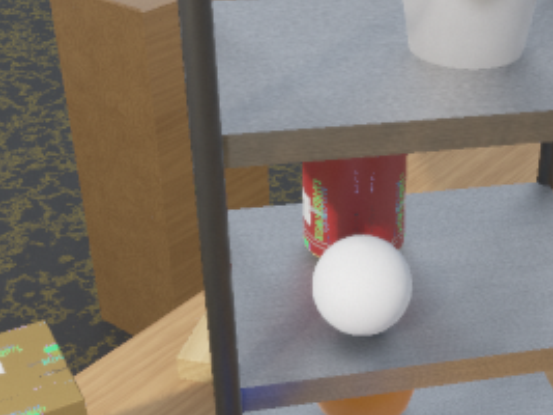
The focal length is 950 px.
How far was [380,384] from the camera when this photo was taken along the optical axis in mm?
527

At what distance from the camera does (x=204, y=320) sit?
804 mm

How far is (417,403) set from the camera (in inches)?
28.05

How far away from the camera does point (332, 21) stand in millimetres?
561

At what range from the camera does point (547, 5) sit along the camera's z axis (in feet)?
1.904

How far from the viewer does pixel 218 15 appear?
57.3cm

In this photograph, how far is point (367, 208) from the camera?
0.580 m
